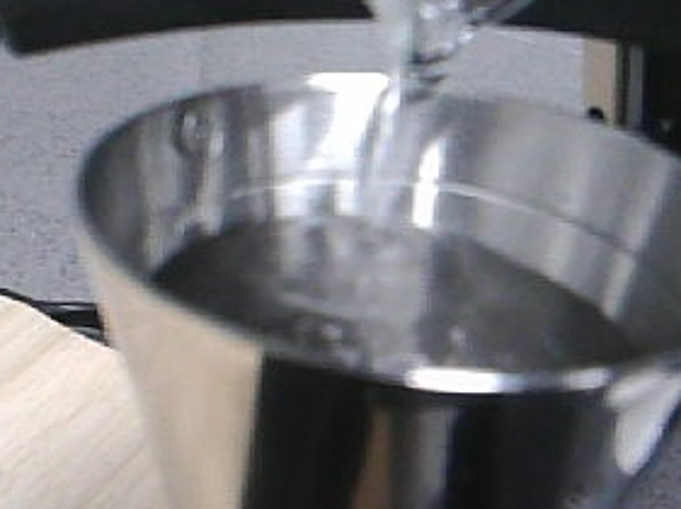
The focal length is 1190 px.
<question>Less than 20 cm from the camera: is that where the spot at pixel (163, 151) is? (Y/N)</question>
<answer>Y.</answer>
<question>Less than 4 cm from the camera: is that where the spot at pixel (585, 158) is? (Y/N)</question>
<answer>N.</answer>
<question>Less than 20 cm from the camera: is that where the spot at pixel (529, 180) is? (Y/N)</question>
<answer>Y.</answer>
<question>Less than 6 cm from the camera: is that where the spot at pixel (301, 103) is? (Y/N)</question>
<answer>N.</answer>
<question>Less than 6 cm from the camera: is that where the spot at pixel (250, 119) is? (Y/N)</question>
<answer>N.</answer>
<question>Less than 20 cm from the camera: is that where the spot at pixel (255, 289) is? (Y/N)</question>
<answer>Y.</answer>
